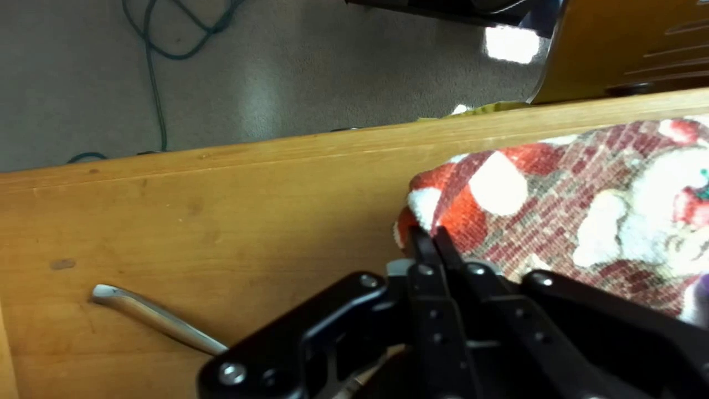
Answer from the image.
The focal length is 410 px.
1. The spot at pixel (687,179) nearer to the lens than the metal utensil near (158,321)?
Yep.
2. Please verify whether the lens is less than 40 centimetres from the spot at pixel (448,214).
Yep.
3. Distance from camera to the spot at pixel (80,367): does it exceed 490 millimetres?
Nope.
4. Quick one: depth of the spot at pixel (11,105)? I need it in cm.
About 112.1 centimetres from the camera.
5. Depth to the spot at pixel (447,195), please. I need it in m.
0.167 metres from the camera.
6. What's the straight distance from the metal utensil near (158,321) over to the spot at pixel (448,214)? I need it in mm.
It comes to 217 millimetres.
